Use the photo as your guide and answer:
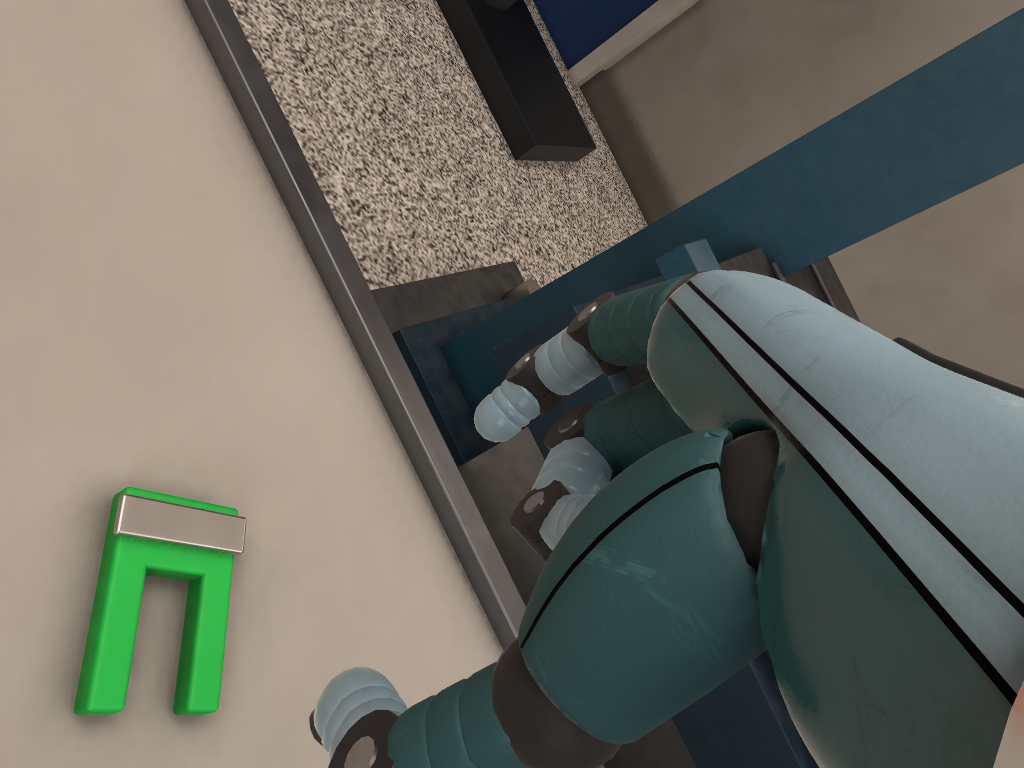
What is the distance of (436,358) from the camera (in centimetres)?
153.0

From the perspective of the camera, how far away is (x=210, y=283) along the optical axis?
0.335 metres

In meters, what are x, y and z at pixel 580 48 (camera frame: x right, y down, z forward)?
(0.300, -1.468, 3.223)

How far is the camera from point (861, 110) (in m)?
1.060

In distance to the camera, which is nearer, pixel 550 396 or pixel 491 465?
pixel 550 396

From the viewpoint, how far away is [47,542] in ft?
0.806

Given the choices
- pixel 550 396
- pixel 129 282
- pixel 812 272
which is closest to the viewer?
pixel 550 396

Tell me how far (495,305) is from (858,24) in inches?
79.33

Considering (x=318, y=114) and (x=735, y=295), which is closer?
(x=735, y=295)

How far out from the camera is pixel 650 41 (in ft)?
10.314

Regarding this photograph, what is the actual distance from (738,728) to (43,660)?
88.8 cm

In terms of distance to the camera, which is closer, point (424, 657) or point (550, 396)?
point (550, 396)

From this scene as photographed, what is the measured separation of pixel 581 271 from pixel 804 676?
4.268 ft

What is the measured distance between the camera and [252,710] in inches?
10.87

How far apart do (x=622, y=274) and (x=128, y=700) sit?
45.14 inches

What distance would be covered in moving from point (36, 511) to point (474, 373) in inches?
50.32

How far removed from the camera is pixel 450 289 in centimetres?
181.7

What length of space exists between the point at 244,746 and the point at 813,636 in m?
0.263

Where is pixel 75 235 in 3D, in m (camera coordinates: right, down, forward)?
(-0.174, -0.059, 0.294)

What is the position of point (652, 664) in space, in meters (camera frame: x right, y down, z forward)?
(0.015, 0.031, 0.081)

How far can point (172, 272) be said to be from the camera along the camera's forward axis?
1.056 feet

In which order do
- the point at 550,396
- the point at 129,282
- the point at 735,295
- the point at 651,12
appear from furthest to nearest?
1. the point at 651,12
2. the point at 129,282
3. the point at 550,396
4. the point at 735,295

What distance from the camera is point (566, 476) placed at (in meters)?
0.141
